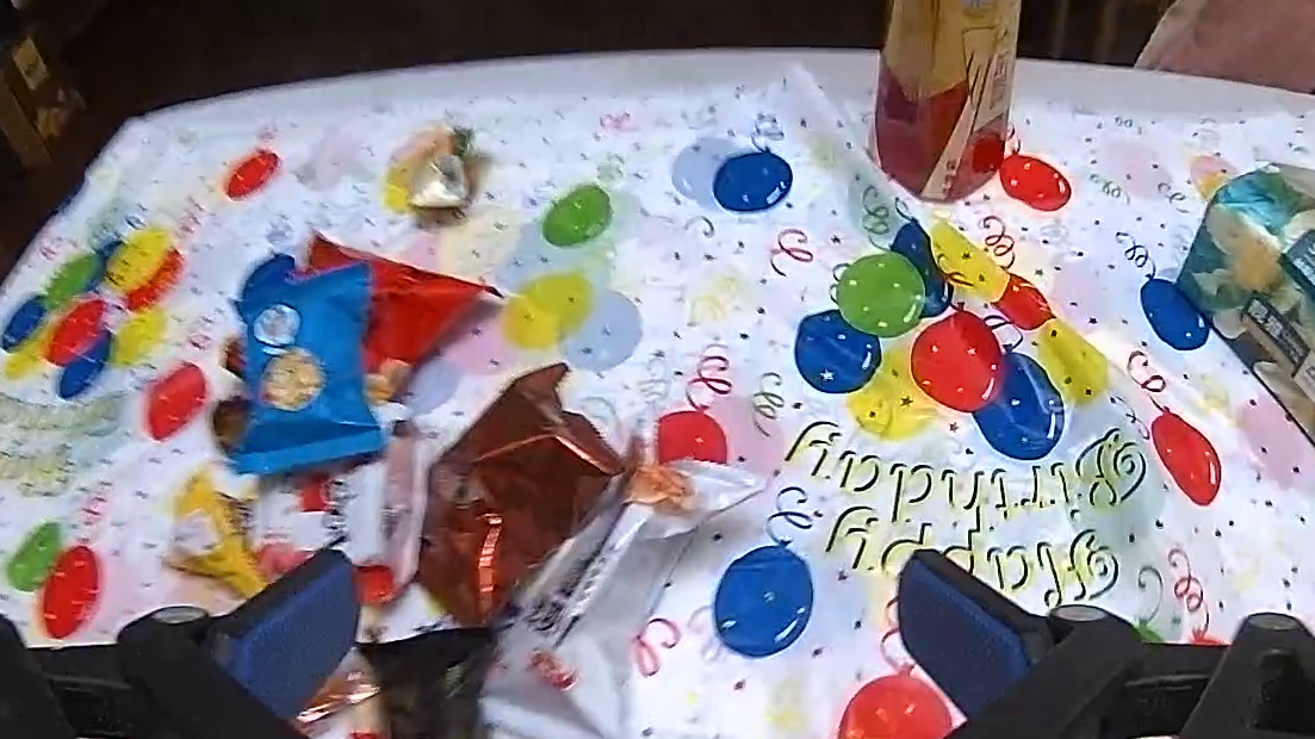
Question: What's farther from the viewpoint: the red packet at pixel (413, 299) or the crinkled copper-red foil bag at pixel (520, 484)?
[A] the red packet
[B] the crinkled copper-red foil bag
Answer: [A] the red packet

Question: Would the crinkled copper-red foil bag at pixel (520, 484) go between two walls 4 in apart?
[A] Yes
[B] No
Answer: [A] Yes

